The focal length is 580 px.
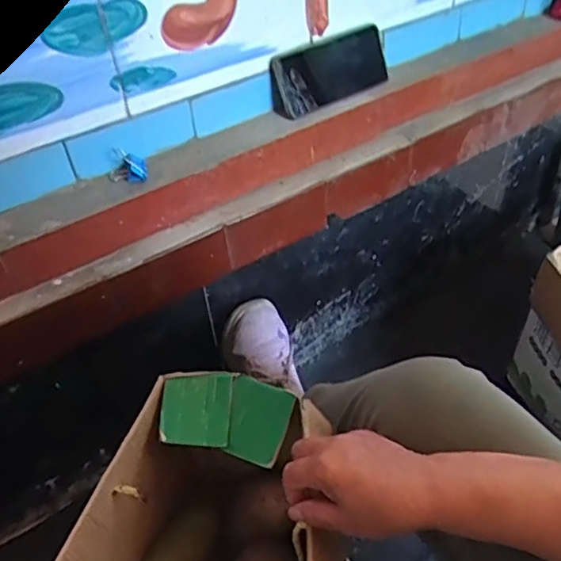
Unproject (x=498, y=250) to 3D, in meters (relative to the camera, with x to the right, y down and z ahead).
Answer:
(0.415, -0.057, 1.103)

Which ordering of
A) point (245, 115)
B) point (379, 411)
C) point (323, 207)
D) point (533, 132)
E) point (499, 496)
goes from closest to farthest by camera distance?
point (499, 496) < point (379, 411) < point (245, 115) < point (323, 207) < point (533, 132)

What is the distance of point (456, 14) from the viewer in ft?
2.431

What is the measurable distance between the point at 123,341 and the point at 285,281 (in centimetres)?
24.2

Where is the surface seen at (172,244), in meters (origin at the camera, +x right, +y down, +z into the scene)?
(-0.119, -0.040, 0.639)

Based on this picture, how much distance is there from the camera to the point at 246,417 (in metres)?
0.549

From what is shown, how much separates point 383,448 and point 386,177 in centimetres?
42.7

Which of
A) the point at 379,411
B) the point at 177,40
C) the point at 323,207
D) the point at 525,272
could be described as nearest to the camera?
the point at 379,411

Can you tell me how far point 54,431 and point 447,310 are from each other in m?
0.704

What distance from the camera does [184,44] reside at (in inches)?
23.35

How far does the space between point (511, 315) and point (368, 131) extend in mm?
599

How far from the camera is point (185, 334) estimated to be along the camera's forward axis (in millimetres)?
810

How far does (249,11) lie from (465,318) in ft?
2.398

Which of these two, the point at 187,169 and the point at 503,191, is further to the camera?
the point at 503,191

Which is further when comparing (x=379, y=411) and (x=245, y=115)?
(x=245, y=115)

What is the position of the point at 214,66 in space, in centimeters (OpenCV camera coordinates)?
(-7.1, -23.0, 62.2)

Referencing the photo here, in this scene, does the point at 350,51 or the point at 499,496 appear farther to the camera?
the point at 350,51

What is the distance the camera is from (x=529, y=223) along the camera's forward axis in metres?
1.118

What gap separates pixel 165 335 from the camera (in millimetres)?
808

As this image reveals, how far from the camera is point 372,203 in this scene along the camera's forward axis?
31.79 inches

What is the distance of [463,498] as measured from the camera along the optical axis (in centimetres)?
38.0

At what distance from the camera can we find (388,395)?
1.574 feet

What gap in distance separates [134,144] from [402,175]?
0.361 metres
